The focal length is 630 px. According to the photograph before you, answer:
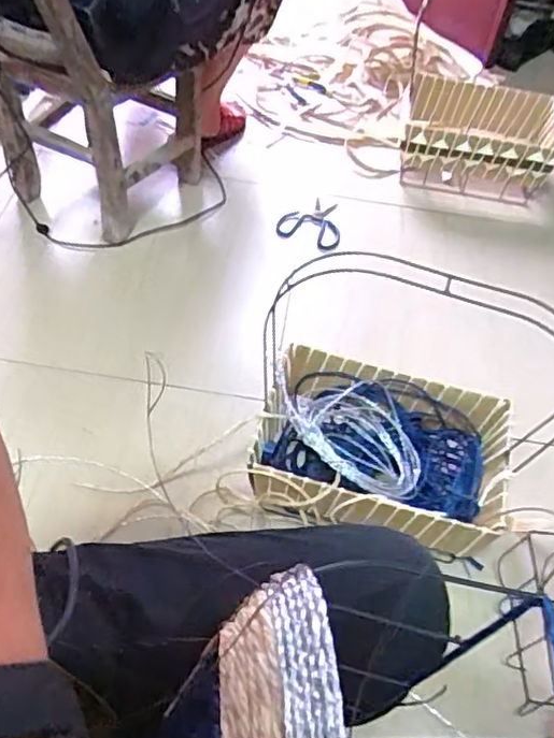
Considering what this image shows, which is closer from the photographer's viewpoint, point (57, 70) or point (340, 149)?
point (57, 70)

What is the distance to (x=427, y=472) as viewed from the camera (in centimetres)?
95.5

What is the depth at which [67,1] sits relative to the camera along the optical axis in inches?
36.24

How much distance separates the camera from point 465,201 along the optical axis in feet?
4.983

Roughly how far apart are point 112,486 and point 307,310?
0.383 m

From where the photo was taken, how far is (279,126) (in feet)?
5.226

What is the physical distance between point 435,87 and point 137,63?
0.793m

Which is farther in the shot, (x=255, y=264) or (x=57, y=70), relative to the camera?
(x=255, y=264)

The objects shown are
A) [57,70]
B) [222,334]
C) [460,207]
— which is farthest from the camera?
[460,207]

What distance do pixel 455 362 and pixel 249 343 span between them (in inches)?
18.04

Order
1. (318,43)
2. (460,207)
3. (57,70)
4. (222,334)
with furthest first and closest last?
1. (318,43)
2. (460,207)
3. (222,334)
4. (57,70)

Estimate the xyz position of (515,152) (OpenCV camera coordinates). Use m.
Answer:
(0.507, -0.457, 1.394)

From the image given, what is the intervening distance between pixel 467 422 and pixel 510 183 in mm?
759

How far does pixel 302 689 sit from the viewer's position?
217 mm

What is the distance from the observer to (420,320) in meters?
0.890

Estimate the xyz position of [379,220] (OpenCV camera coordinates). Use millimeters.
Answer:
(223, -321, 1419)

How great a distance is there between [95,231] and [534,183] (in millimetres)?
963

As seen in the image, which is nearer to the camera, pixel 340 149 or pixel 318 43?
pixel 340 149

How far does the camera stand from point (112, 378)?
104.4 centimetres

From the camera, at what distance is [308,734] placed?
0.205 m

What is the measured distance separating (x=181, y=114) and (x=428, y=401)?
2.523 ft

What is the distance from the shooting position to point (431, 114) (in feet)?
5.449

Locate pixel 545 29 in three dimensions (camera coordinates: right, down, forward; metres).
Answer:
(0.858, -1.078, 2.130)
